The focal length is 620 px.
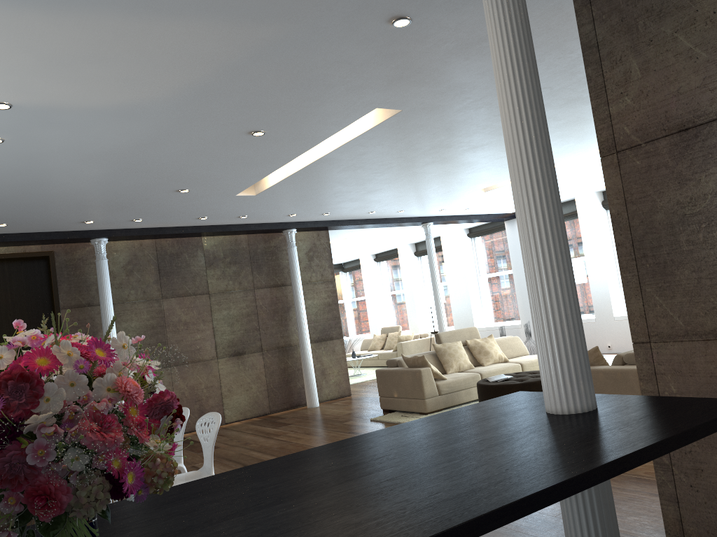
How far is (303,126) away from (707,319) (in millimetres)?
3413

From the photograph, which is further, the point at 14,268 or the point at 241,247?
the point at 241,247

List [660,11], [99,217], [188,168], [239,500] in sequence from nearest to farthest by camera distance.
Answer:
[239,500] → [660,11] → [188,168] → [99,217]

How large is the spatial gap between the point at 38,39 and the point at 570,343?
116 inches

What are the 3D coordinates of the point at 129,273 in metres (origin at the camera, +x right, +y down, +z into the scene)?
(-3.30, 0.08, 8.94)

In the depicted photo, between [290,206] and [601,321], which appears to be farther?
[601,321]

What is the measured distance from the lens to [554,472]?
4.92 feet

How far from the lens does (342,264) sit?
19321mm

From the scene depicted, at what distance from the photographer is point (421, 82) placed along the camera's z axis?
15.0 ft

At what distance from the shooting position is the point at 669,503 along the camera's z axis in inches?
125

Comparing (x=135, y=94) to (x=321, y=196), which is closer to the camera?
(x=135, y=94)

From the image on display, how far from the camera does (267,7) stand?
3.18 meters

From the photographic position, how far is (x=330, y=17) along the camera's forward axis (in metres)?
3.37

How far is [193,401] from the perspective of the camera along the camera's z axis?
9190 millimetres

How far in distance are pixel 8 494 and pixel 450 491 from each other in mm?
940

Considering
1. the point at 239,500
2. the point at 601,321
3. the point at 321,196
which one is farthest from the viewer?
the point at 601,321

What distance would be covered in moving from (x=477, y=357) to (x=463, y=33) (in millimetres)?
5829

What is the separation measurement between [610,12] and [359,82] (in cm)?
173

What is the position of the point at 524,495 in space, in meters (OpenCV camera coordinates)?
(0.36, 0.50, 1.36)

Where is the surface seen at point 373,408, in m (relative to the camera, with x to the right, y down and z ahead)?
(0.22, 2.02, 8.93)

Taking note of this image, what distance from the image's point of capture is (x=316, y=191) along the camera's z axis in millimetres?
7901

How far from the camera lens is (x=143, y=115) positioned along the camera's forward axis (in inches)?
174

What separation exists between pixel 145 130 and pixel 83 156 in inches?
31.5
